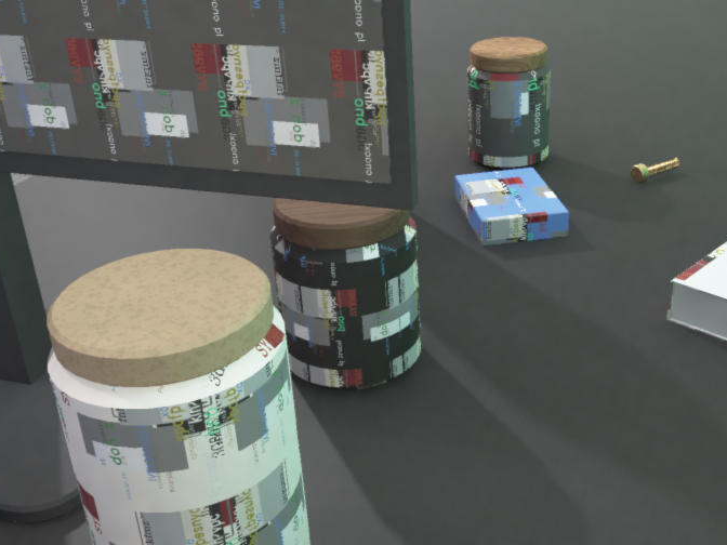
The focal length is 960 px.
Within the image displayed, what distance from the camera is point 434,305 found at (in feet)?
2.040

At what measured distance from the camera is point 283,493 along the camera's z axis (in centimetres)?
37.7

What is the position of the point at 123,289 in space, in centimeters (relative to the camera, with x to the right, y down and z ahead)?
(-9.0, 0.6, 36.5)

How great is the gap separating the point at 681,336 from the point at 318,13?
0.317 metres

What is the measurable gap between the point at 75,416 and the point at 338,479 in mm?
167

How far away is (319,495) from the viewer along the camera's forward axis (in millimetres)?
465

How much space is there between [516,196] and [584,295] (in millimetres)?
127

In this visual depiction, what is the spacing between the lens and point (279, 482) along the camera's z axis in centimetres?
37.3

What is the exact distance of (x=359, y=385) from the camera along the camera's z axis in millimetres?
534

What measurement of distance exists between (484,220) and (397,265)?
0.189 meters

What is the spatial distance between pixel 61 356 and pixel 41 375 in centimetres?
23.4

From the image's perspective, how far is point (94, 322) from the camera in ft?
1.127

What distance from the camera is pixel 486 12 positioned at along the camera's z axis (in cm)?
135.8

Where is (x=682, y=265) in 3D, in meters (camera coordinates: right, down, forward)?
(0.219, -0.005, 0.648)

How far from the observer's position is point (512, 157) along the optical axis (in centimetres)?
80.8

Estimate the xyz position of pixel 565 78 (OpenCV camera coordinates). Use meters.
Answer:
(0.224, -0.216, 1.052)

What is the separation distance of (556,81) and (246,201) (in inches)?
16.70

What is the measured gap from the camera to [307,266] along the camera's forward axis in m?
0.504

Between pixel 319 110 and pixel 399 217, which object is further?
pixel 399 217
